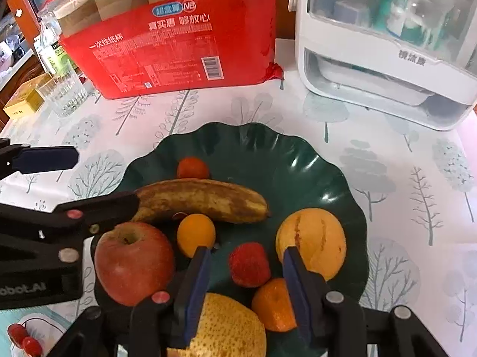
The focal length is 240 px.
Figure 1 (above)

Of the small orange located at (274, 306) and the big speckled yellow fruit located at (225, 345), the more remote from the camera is the small orange.
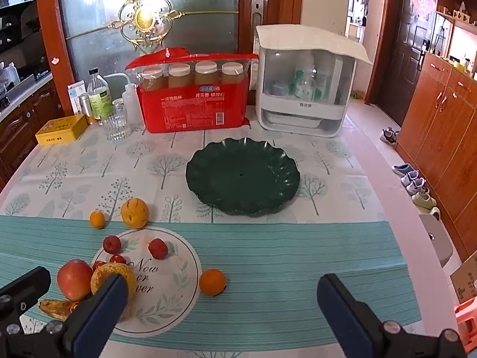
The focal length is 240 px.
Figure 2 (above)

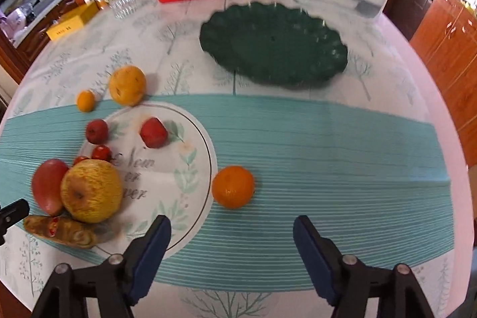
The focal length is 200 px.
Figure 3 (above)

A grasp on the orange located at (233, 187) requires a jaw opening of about 3.9 centimetres.
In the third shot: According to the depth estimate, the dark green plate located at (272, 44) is 27.7 centimetres from the camera.
